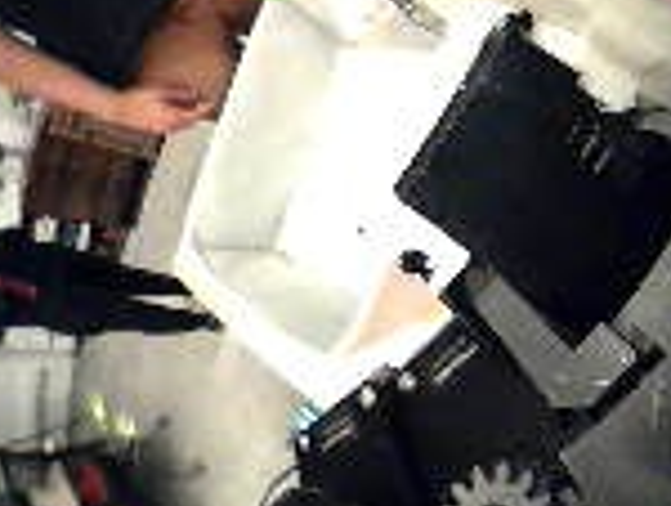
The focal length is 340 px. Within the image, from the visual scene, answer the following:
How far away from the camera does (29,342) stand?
2418 mm

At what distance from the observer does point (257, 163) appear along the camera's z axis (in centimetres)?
41.2

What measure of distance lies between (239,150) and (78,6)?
13.90 inches

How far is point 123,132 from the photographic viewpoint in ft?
6.26

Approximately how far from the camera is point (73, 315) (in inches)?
42.59

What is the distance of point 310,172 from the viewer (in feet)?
1.55

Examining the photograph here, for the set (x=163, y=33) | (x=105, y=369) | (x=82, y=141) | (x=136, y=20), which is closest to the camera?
(x=136, y=20)

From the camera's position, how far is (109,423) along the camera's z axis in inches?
99.75

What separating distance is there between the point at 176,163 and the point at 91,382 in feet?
7.73

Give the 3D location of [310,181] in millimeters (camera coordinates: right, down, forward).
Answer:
(-33, -99, 472)

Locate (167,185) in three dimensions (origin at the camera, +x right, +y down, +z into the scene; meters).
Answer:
(-1.130, -0.405, 2.101)

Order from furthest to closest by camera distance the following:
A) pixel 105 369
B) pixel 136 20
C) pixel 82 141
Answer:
pixel 105 369, pixel 82 141, pixel 136 20

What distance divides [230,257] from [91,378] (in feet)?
11.09

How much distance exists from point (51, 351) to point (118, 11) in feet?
11.59

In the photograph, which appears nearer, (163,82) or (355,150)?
(355,150)

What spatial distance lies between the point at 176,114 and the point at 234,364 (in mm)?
1458

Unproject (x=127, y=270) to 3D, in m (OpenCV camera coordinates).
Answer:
(-0.989, 0.143, 1.504)

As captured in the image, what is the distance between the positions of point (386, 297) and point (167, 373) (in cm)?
218.2

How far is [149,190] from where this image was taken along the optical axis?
2.24m

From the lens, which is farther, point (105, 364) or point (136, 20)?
point (105, 364)

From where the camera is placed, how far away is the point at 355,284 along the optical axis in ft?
1.43

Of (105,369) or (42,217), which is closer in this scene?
(42,217)

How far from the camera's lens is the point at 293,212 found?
0.49 meters
